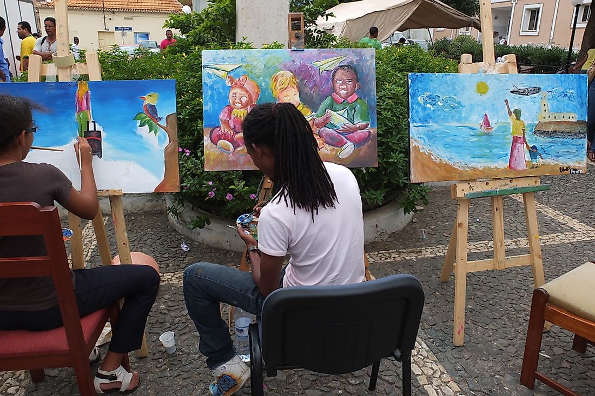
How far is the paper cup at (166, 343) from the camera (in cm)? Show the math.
Edges: (168, 331), (168, 353)
Actual size ≈ 12.4 cm
Size in pixels = 353 - 331 = 22 px
Focal length ≈ 430 px
Distance from the camera = focal length * actual size / size in pixels = 430 * 12.4 / 22 = 242.4 cm
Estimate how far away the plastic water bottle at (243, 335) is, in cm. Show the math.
Edges: (244, 311), (242, 361)
Actual size ≈ 27.5 cm
Size in pixels = sqrt((244 - 242)^2 + (361 - 311)^2) = 50 px
Distance from the camera = focal length * actual size / size in pixels = 430 * 27.5 / 50 = 236.5 cm
